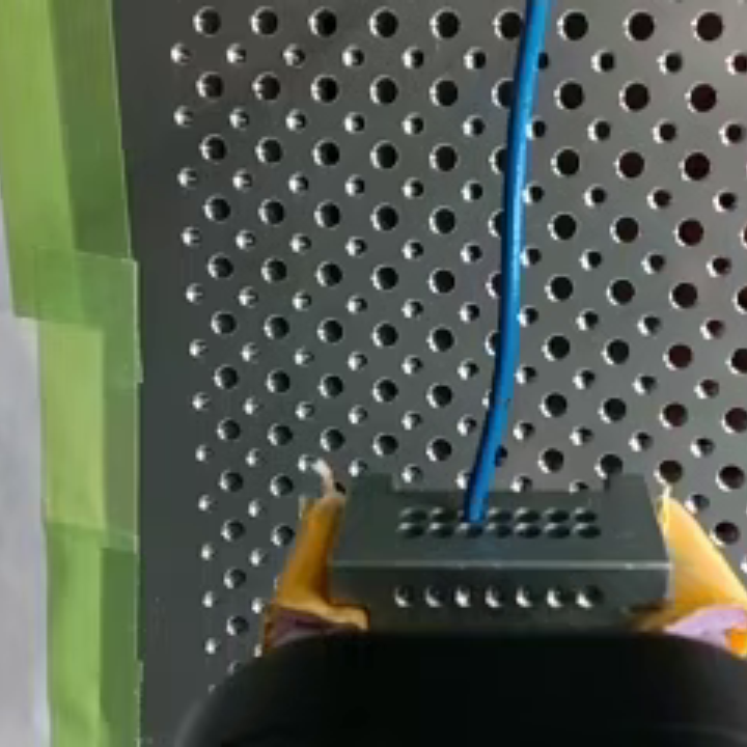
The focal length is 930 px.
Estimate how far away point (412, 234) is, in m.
0.313
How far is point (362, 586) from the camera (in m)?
0.112
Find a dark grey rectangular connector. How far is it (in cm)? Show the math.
Position in the image: (561, 564)
Endpoints: (334, 552), (664, 552)
Apparent size = 664 − 334 = 330 px
Actual size ≈ 4.0 cm
Distance = focal length × actual size ÷ apparent size = 930 × 4.0 ÷ 330 = 11.3 cm
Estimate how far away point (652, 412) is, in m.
0.313
